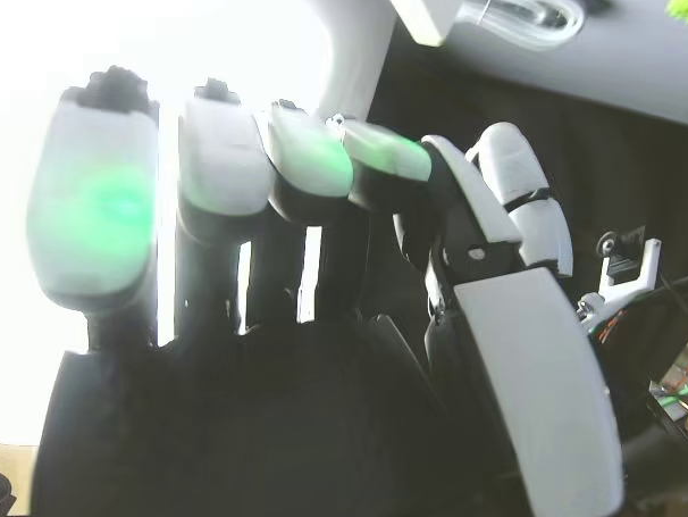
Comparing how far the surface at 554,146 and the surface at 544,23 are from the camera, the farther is the surface at 554,146.
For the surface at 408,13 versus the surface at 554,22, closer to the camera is the surface at 408,13.
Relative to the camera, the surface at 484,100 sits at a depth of 0.73 m.
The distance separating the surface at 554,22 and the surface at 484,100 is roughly 0.36 m.
